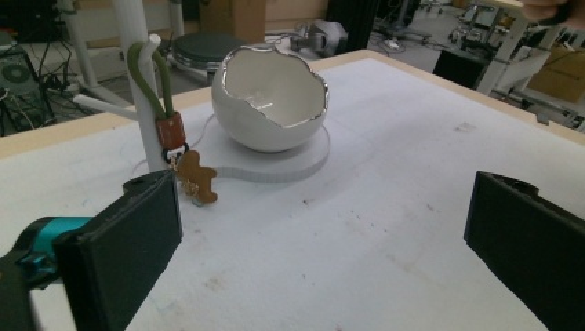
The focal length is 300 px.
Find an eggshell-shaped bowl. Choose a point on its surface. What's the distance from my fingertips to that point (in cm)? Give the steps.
Where the fingertips would meet: pixel (319, 182), depth ≈ 11.2 cm
Eggshell-shaped bowl: pixel (269, 91), depth ≈ 38.6 cm
Forward = object depth - fingertip depth = 38.6 - 11.2 = 27.4 cm
Right of the fingertips ≈ -3.8 cm
Down from the fingertips ≈ -10.1 cm
Straight-line distance = sqrt(forward^2 + right^2 + down^2) = sqrt(27.4^2 + (-3.8)^2 + (-10.1)^2) = 29.4 cm
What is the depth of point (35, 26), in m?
1.959
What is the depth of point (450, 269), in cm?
27.4
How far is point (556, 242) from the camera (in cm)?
6.4
